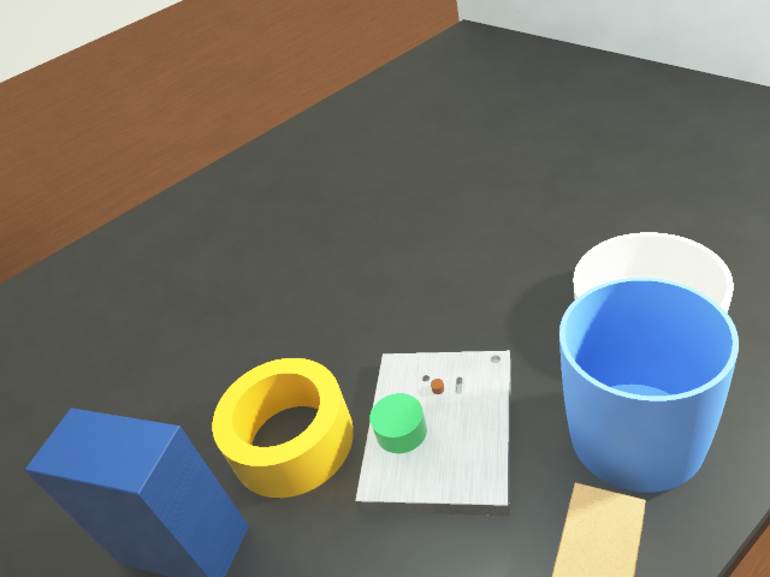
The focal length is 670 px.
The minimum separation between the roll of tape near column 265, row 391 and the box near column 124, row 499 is 1 inch.
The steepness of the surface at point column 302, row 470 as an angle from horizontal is 90°.
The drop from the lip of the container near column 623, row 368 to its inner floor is 4 inches.
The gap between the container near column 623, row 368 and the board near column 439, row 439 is 2 inches.
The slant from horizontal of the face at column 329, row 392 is 0°.
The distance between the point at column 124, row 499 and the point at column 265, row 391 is 7 inches.
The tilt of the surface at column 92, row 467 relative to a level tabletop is 0°.
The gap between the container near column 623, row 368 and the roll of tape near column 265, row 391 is 7 inches.
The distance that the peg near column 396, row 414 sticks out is 1 inch.
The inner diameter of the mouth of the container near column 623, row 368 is 4 inches.
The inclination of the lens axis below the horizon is 41°.
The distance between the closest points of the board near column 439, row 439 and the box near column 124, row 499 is 4 inches.
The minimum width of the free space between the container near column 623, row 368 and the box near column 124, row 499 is 10 inches.
